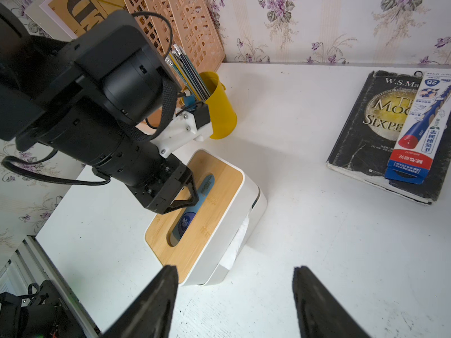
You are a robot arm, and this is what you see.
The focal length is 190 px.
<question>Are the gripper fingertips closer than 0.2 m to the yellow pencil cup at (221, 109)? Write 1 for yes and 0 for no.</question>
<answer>0</answer>
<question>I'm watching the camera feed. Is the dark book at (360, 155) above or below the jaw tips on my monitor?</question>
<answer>Above</answer>
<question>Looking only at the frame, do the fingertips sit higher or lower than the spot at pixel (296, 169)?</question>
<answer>Lower</answer>
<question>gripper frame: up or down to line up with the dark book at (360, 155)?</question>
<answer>Down</answer>
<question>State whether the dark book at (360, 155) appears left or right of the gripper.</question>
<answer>Right</answer>
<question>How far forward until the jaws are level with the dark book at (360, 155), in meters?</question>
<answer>0.245 m</answer>
